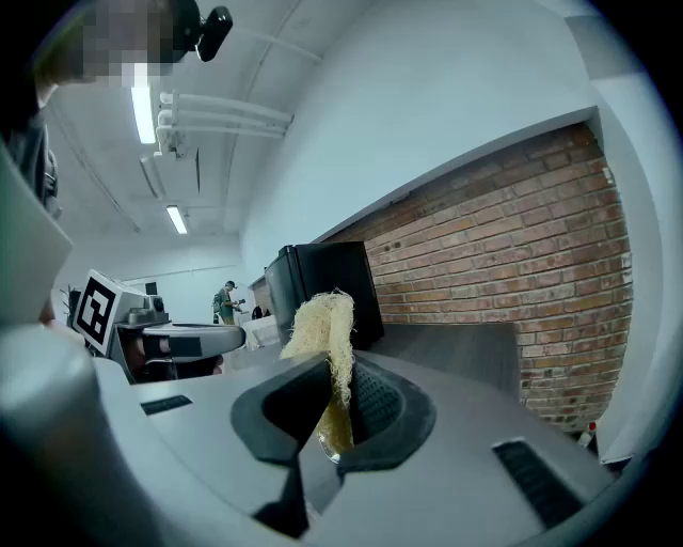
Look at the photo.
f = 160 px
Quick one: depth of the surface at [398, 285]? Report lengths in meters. The surface at [398, 285] sits about 0.879 m away.
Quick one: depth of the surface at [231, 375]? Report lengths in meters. The surface at [231, 375] sits about 0.058 m away.
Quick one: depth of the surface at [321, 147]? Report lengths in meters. The surface at [321, 147] sits about 1.012 m away.
